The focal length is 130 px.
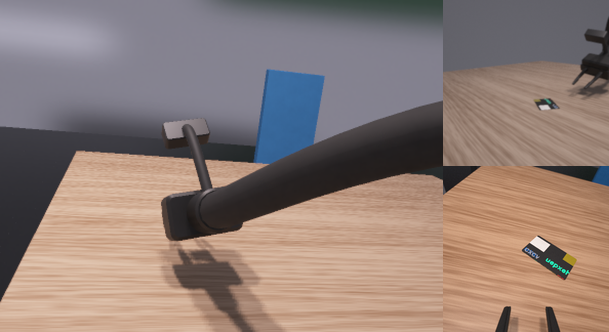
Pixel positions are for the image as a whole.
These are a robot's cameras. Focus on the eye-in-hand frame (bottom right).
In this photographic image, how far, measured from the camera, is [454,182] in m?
1.844

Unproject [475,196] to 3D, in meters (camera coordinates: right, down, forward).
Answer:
(-0.116, -0.123, 0.305)

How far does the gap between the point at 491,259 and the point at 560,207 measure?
0.238m

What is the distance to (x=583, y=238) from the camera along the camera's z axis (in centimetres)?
26.6

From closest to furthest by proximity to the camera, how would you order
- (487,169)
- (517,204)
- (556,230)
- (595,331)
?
(595,331) < (556,230) < (517,204) < (487,169)

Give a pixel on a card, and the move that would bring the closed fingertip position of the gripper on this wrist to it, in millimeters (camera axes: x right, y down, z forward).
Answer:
(550,257), offset (40, -43, 94)

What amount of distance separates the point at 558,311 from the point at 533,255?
93 millimetres

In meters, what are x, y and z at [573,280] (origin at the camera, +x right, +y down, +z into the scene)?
(0.075, 0.049, 0.196)

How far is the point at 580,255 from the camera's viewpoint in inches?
9.14

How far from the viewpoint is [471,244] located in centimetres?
21.2

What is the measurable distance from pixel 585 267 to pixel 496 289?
0.495 feet

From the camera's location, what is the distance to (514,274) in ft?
0.618

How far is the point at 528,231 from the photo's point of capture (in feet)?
0.830

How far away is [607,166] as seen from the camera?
1718mm

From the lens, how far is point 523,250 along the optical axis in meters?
0.219

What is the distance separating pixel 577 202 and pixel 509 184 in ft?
0.667

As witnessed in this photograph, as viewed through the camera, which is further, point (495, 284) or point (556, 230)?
point (556, 230)

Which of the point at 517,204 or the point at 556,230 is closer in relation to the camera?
the point at 556,230
